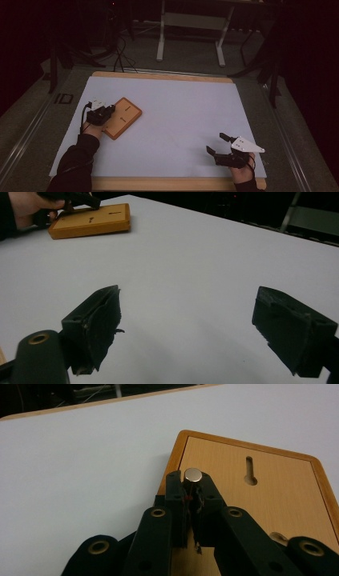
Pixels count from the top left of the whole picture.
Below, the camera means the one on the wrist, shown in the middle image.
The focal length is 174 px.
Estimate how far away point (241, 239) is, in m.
0.371
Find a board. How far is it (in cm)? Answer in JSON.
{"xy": [91, 222], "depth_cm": 38.6}
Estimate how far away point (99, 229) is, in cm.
38.5
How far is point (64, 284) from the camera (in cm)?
25.7
